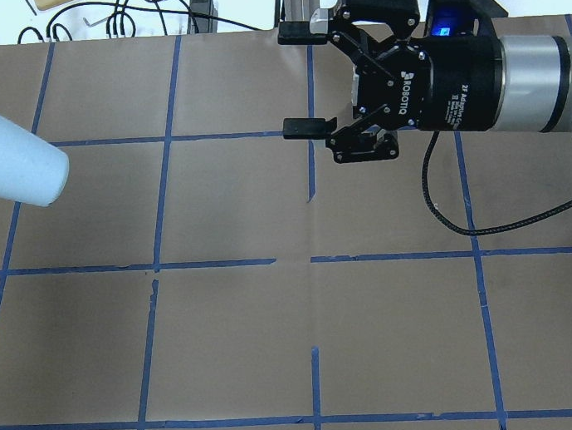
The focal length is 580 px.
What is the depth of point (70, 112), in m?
1.034
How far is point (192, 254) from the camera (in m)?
0.900
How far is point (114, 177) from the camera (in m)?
0.971
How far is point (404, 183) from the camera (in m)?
0.932
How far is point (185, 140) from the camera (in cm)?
98.9
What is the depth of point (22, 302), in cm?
87.6
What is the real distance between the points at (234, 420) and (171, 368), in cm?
11.9
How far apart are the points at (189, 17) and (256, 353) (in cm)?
74.1
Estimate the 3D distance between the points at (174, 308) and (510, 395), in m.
0.491
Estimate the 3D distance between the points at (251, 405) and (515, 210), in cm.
50.6
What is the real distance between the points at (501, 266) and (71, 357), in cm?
64.4
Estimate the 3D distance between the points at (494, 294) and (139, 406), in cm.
52.8
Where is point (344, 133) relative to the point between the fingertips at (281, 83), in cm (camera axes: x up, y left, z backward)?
-3.6, -5.4, -2.4
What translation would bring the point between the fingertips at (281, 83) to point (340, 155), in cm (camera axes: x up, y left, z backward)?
-5.2, -5.2, -4.3
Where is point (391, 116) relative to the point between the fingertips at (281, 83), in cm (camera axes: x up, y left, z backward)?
-2.5, -9.3, -1.0
